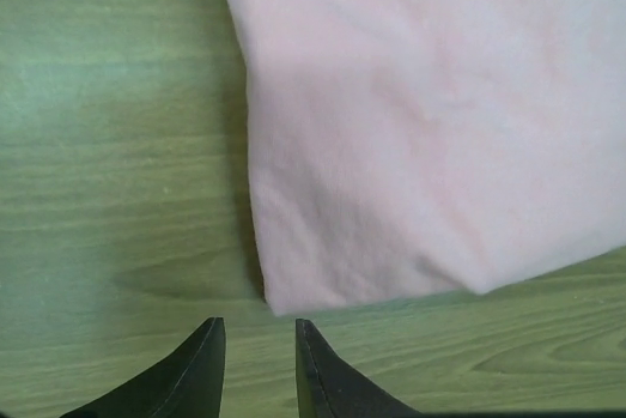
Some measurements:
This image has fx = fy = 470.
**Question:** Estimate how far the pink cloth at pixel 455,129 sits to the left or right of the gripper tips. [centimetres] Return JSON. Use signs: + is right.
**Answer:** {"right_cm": 7.0}

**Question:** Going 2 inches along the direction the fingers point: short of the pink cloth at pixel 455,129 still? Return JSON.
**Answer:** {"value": true}

